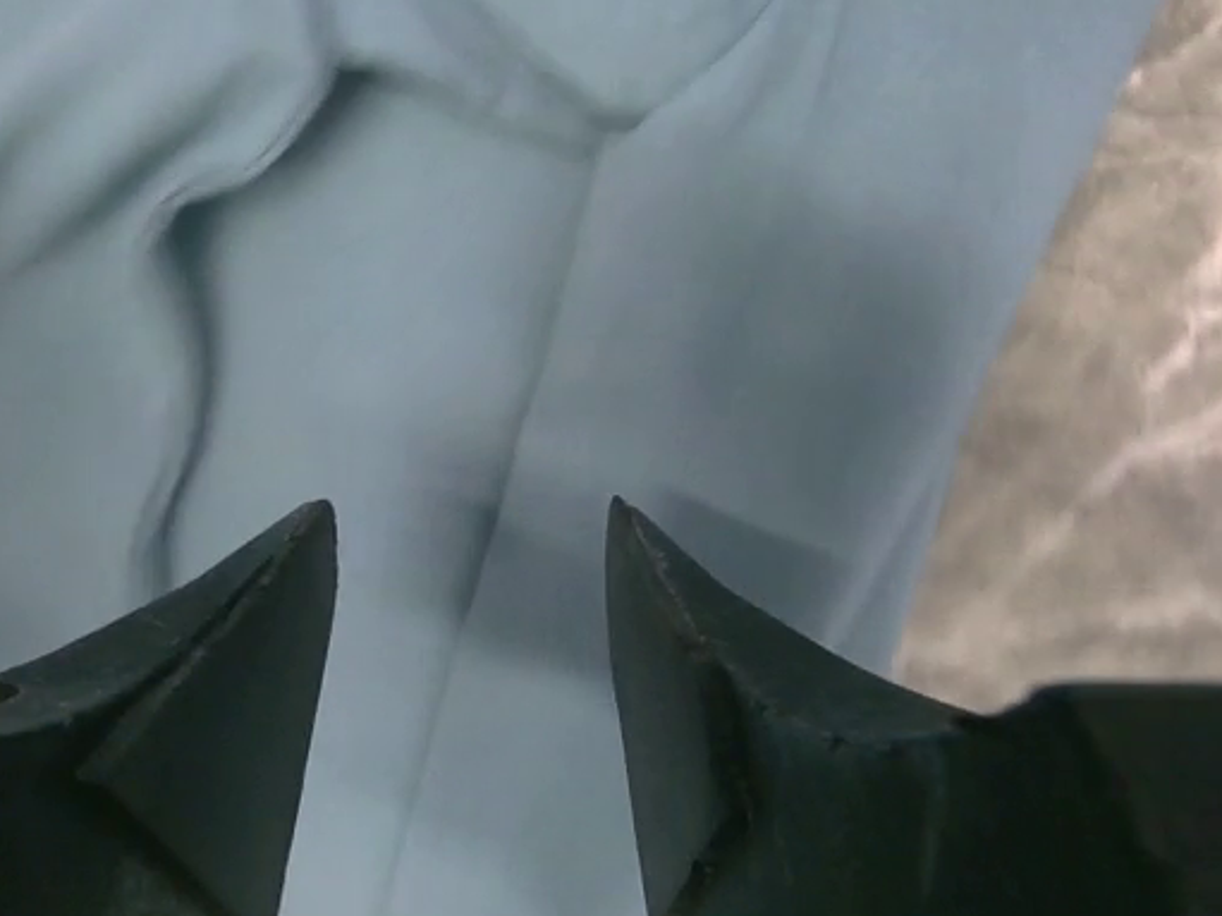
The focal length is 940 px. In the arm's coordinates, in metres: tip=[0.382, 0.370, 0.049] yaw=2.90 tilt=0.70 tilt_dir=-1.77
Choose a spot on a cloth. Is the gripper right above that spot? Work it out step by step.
Cloth: pixel (180, 190)
Going straight down, the gripper lands at: (481, 477)
Offset right in the picture ≈ -0.051 m
Offset up in the picture ≈ 0.053 m
Picture right, in the arm's axes = (cos(yaw), sin(yaw)) = (cos(2.90), sin(2.90)) = (-0.971, 0.239)
Picture up, in the arm's axes = (-sin(yaw), cos(yaw)) = (-0.239, -0.971)
Move = offset right × picture right + offset up × picture up = -0.051 × (-0.971, 0.239) + 0.053 × (-0.239, -0.971) = (0.037, -0.064) m
Goal = tip + move = (0.382, 0.370) + (0.037, -0.064) = (0.419, 0.306) m
Distance to move = √(0.037² + (-0.064)²) = 0.074 m
Lined up (within 0.02 m)? 0.074 ≥ 0.02, so no
